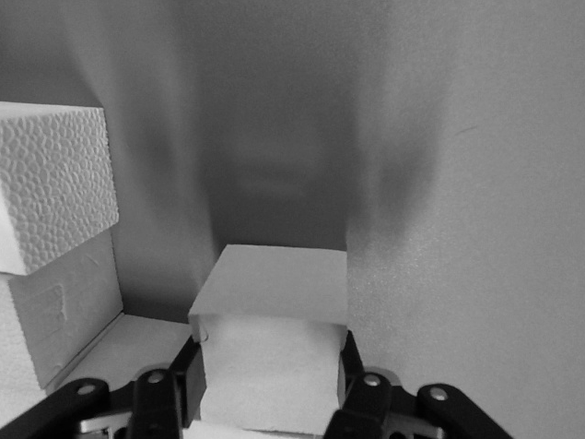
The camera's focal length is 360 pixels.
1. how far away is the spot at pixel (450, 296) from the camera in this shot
approx. 178 mm
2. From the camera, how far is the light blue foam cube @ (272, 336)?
approx. 132 mm
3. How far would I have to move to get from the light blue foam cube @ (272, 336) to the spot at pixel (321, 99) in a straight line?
approx. 100 mm
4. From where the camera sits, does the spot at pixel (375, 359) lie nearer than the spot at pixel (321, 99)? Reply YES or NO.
NO
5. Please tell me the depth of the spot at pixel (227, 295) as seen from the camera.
approx. 140 mm
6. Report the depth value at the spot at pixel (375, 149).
approx. 158 mm
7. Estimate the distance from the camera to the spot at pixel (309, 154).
approx. 163 mm
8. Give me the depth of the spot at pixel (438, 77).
approx. 143 mm
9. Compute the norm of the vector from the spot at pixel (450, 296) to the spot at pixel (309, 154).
approx. 101 mm
